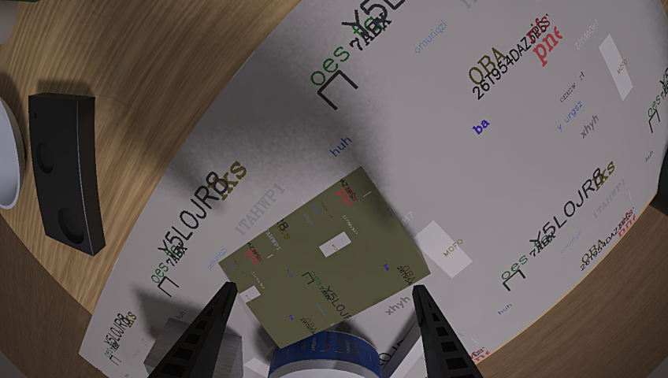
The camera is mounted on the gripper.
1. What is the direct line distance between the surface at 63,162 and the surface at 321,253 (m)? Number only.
0.176
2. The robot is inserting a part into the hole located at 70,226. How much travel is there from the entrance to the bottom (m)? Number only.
0.006
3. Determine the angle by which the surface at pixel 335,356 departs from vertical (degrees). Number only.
0
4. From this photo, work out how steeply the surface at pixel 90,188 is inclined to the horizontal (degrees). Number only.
90
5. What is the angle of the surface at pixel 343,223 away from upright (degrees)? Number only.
72
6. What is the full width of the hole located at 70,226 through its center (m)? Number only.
0.029
